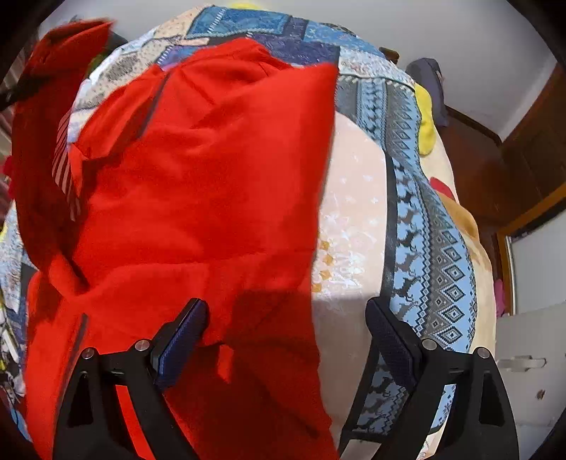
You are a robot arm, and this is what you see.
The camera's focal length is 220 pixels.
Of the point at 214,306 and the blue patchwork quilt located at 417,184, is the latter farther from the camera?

Yes.

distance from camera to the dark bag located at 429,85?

About 80 centimeters.

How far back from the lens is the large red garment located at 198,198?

About 14 centimeters.

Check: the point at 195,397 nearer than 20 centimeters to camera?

Yes.

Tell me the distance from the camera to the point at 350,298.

About 12 centimeters.

